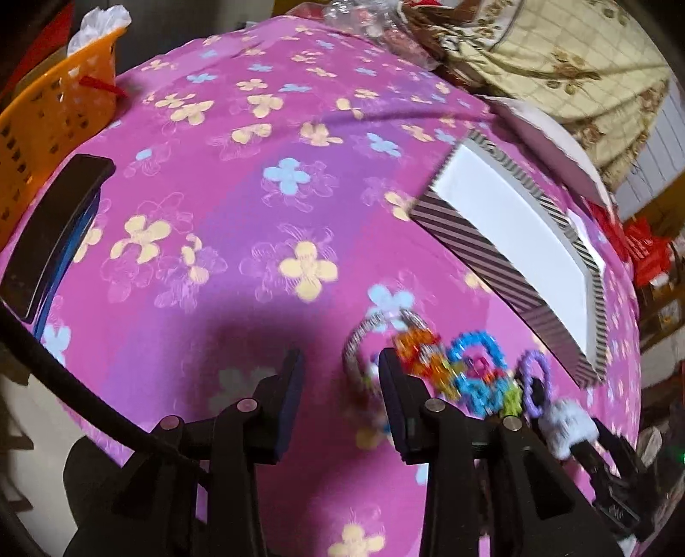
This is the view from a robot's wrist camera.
How far off is the surface at (251, 306) from the surface at (242, 503)?
About 12.6 cm.
distance from camera to the surface at (238, 433)?
About 6.3 cm.
Let me know the depth of the surface at (147, 418).
About 10.8 cm.
How far off is the surface at (147, 418) from the surface at (194, 243)?
About 11.9 cm.
Say whether the surface at (155, 474) sits closer to the lens than the surface at (194, 243) does. Write 1 for yes and 0 for no.
1
Compared with the surface at (251, 306), is the surface at (242, 503) farther from the camera? Write 1 for yes and 0 for no.
0
Along the viewing direction, how far away is the surface at (181, 326)?
About 13.7 cm.
